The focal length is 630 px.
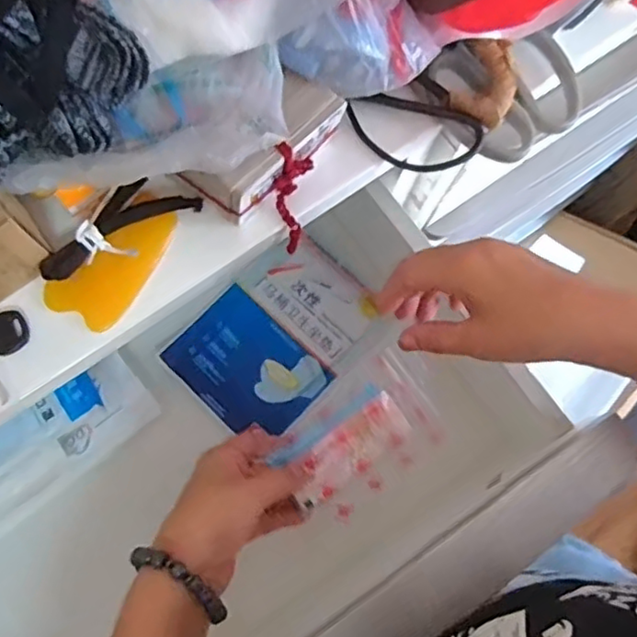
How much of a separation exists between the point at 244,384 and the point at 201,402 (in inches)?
1.54

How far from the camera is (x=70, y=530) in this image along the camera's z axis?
2.017 feet

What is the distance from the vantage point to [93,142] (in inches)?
11.87

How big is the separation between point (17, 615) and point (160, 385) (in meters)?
0.24

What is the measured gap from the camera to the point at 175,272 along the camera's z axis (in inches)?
16.06

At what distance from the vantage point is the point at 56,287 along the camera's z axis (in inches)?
14.88

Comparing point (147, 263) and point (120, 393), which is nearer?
point (147, 263)

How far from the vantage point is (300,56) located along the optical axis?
35.5cm

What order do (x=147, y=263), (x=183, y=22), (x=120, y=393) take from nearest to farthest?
(x=183, y=22), (x=147, y=263), (x=120, y=393)

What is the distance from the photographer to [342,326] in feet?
1.82

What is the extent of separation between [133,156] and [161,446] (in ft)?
1.60

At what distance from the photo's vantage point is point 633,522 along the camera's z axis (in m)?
1.44

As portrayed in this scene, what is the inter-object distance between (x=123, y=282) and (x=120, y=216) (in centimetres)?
4.1

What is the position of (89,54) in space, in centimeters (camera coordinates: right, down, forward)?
(-10.7, -12.3, 29.2)

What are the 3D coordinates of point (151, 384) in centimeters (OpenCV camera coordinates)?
(-14.6, 5.8, 53.8)

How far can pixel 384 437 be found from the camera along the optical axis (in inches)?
17.96

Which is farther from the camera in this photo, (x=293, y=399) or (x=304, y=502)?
(x=293, y=399)

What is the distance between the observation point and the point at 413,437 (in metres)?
0.47

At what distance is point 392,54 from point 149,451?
0.53 metres

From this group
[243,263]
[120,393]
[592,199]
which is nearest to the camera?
[120,393]

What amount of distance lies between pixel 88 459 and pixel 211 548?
180 millimetres

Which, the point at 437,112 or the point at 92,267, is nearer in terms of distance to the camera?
the point at 92,267

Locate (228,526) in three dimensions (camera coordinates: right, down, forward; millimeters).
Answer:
(-56, 129, 385)
